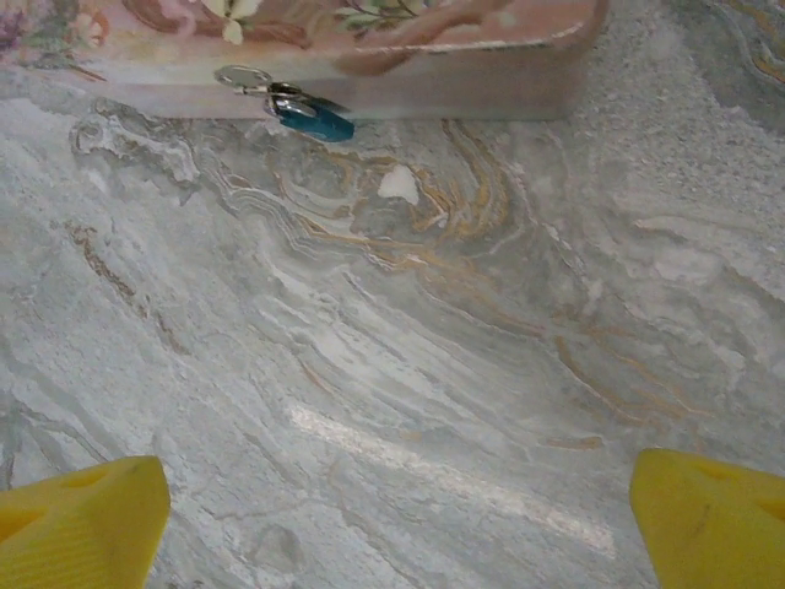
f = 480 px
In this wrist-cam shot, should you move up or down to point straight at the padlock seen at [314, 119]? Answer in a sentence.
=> Move the hand up.
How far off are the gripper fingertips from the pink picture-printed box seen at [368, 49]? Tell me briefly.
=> Around 12.7 centimetres, I'd say.
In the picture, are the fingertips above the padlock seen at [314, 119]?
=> No.
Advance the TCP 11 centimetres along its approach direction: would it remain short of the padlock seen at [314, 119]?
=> Yes
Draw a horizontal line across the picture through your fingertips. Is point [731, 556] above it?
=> No.
